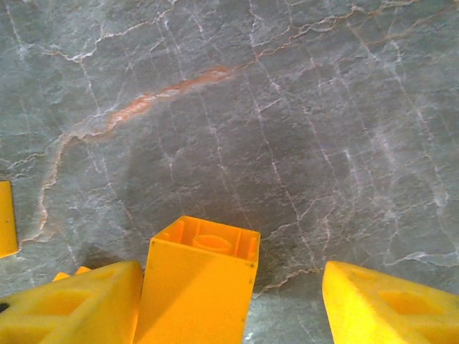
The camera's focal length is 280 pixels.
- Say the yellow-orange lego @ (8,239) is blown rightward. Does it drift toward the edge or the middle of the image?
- The middle
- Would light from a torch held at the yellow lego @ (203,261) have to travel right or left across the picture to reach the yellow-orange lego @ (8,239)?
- Left
